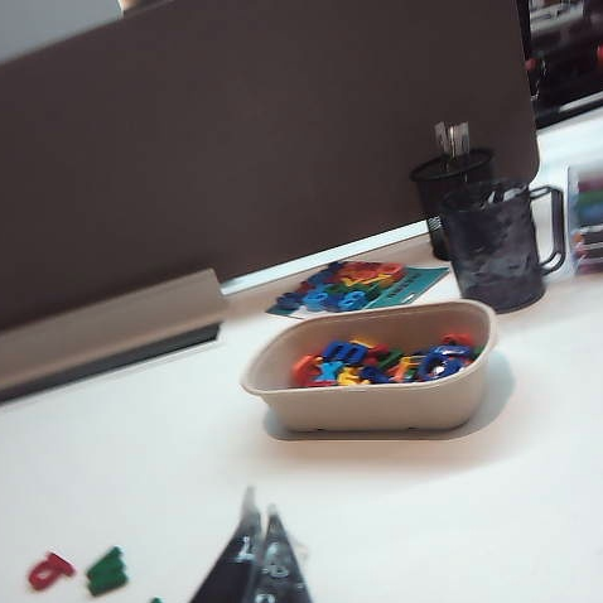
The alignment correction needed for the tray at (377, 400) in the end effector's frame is 4 centimeters right and 17 centimeters down.
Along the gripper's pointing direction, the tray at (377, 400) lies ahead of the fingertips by 22 centimeters.
